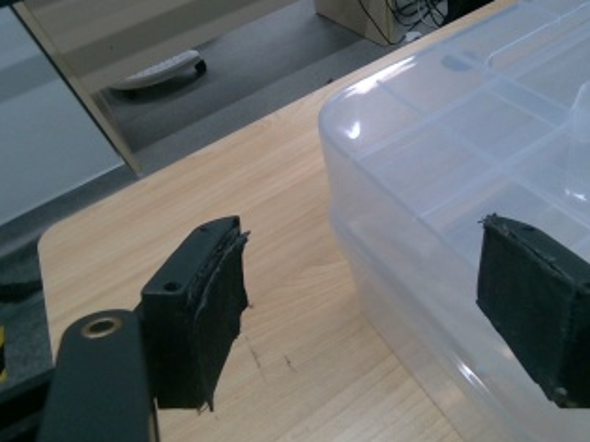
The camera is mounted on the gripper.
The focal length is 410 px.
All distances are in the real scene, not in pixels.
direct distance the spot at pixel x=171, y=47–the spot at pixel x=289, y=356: 128.3 cm
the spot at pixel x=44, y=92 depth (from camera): 121.3 cm
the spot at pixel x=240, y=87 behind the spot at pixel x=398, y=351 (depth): 145.6 cm
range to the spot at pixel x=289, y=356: 31.4 cm
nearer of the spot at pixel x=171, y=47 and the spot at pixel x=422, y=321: the spot at pixel x=422, y=321
